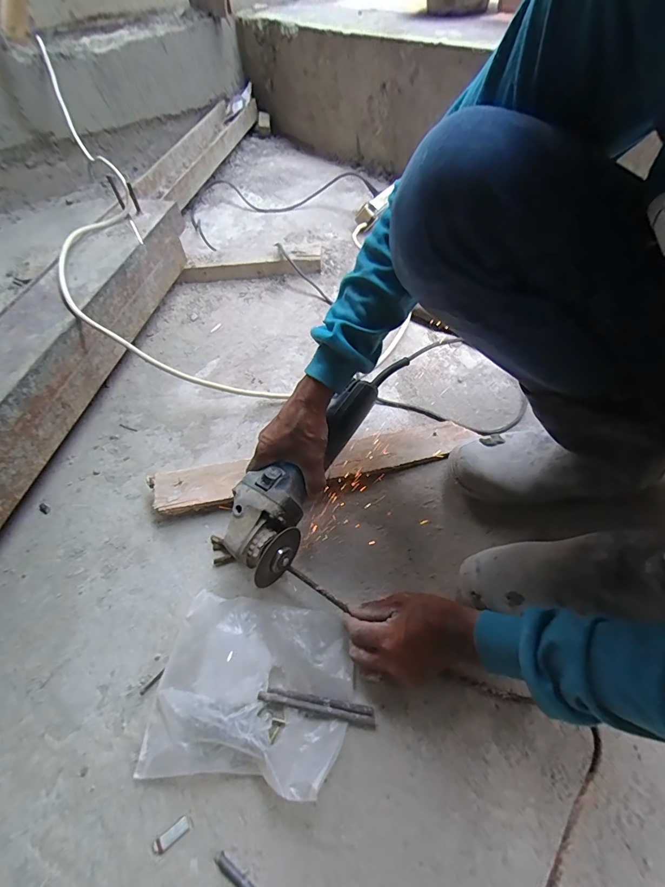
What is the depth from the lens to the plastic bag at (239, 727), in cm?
40.8
